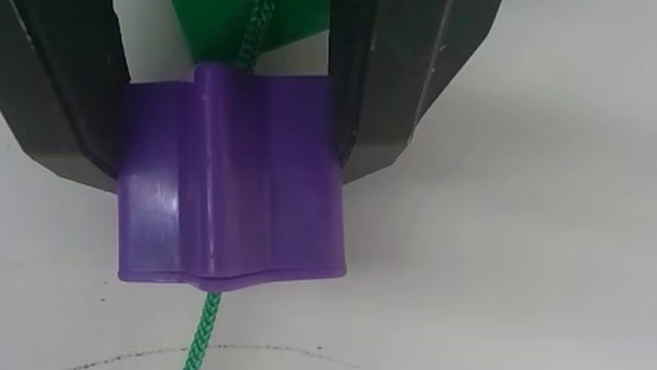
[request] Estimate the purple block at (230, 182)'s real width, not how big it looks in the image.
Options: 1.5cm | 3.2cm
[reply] 3.2cm
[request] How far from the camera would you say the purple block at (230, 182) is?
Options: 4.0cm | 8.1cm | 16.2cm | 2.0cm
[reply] 8.1cm
